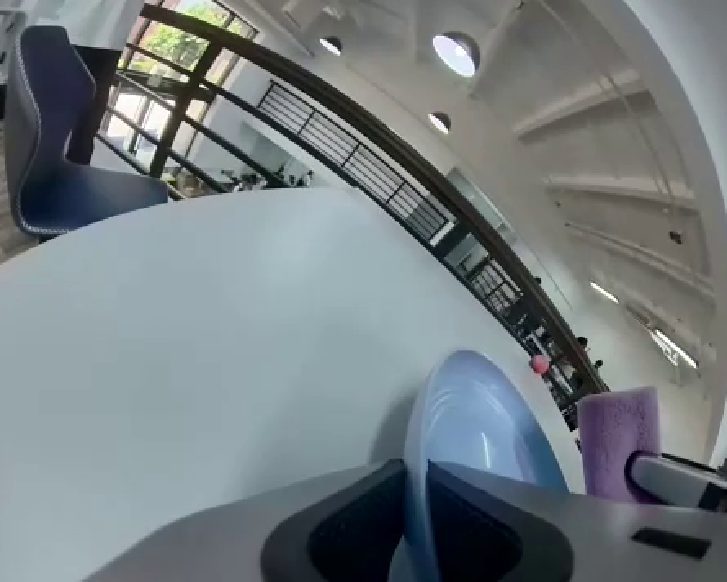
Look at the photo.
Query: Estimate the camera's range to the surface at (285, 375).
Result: 153 mm
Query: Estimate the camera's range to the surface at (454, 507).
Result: 63 mm
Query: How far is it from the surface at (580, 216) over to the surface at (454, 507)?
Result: 6895 mm
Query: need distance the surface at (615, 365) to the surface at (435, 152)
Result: 6557 mm
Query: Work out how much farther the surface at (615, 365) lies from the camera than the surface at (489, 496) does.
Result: 3566 mm
